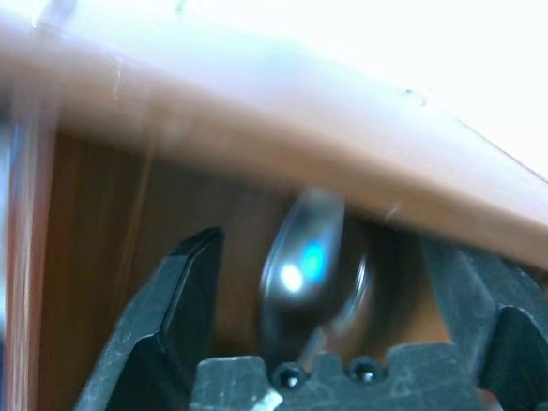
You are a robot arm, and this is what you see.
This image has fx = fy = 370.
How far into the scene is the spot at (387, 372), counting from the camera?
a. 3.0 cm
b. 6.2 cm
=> b
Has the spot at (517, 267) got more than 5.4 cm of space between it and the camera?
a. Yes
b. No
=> a
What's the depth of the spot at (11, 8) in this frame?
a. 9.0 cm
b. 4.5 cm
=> a
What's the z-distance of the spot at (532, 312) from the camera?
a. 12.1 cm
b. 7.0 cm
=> b
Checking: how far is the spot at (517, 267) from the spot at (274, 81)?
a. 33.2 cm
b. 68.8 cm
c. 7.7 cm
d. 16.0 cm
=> c
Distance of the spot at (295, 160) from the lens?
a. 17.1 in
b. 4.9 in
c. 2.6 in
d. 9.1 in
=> c
